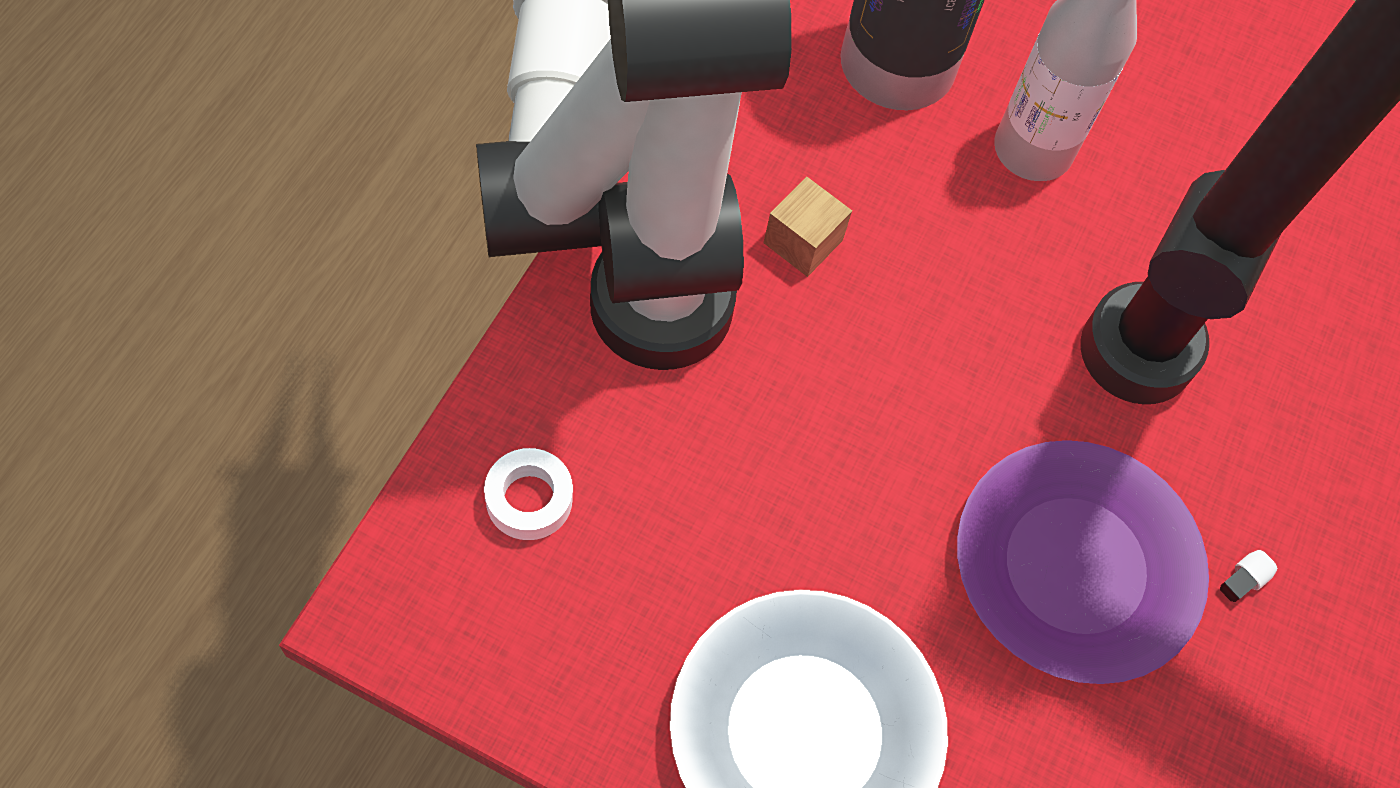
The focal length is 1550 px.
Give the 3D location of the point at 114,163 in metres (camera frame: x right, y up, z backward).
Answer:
(-0.709, 0.279, -1.879)

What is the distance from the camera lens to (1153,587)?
0.99 metres

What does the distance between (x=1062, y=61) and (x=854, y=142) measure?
6.86 inches

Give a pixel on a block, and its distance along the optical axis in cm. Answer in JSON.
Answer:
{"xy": [807, 226], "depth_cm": 104.8}

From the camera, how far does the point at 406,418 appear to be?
1.77m

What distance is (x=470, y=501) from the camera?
3.247 feet

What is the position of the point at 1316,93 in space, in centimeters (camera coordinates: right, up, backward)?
(30.9, 15.1, -77.8)

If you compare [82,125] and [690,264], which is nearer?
[690,264]

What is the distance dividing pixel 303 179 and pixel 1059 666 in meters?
1.25

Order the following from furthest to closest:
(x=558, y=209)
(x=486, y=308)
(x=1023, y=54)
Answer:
(x=486, y=308)
(x=1023, y=54)
(x=558, y=209)

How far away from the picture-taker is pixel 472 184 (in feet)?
6.25

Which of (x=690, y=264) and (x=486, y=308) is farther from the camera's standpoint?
(x=486, y=308)

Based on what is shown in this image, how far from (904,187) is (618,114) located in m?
0.34

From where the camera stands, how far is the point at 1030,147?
3.589 ft

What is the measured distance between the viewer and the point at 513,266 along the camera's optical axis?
73.28 inches

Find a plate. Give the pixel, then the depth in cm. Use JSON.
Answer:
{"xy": [1083, 562], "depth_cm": 100.0}

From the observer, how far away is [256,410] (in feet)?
5.77

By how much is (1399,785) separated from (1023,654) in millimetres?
246

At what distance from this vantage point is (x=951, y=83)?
1144 millimetres
